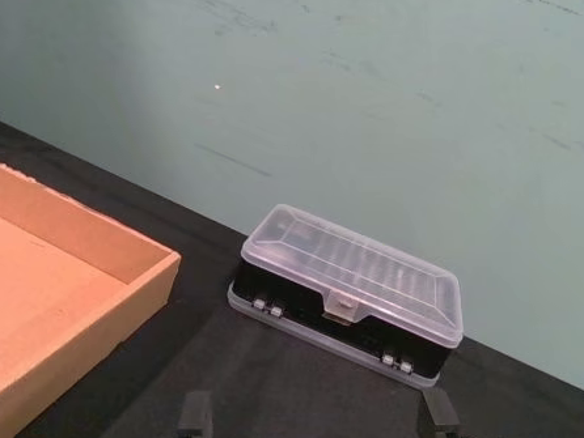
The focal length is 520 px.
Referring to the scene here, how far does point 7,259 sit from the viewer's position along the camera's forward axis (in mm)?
320

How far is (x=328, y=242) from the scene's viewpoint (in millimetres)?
382

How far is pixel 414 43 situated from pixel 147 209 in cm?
37.0

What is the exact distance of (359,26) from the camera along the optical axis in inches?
24.27

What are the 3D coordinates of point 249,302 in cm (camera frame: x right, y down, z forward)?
(-2.9, 5.7, 35.0)

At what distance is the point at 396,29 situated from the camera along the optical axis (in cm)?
60.4

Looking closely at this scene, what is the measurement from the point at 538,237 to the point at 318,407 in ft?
1.45

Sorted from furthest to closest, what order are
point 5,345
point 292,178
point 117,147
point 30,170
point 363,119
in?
1. point 117,147
2. point 292,178
3. point 363,119
4. point 30,170
5. point 5,345

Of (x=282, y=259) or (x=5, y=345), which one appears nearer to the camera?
(x=5, y=345)

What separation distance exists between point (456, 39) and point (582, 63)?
0.435 feet

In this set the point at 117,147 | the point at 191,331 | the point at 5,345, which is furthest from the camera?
the point at 117,147

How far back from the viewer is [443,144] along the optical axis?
0.63 meters

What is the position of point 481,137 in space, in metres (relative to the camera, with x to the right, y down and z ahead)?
(0.222, -0.096, 0.614)

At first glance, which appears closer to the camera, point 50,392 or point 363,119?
point 50,392

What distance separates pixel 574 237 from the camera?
61.7 centimetres

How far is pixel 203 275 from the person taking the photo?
0.38 meters

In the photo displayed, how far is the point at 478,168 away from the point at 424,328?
357mm

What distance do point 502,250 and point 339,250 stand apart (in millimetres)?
356

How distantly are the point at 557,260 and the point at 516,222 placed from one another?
6.8 cm

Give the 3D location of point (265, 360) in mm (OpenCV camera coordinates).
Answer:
(-17, 89, 322)

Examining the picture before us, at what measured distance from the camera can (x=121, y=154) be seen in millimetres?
786

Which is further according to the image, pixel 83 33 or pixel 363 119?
pixel 83 33

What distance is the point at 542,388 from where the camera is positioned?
39.3cm
